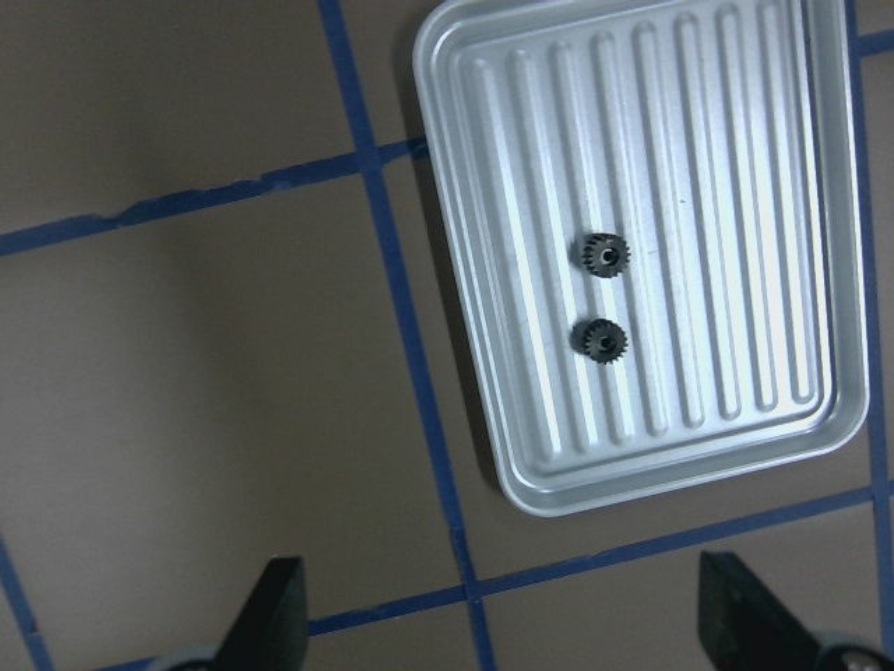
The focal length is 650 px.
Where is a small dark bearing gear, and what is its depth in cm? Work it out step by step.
Location: (606, 252)
Edge pixels: (583, 255), (629, 255)
Apparent span = 629 − 583 = 46 px
Real span ≈ 2.3 cm
Distance from the camera = focal length × real span ÷ apparent span = 650 × 2.3 ÷ 46 = 32.5 cm
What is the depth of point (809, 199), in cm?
32.8
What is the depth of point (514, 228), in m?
0.32
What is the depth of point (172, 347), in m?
0.33
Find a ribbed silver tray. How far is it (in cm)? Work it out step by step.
Location: (680, 126)
Edge pixels: (455, 261), (858, 234)
Apparent span = √((858 − 455)² + (261 − 234)²) = 404 px
Real span ≈ 20.4 cm
Distance from the camera = focal length × real span ÷ apparent span = 650 × 20.4 ÷ 404 = 32.8 cm
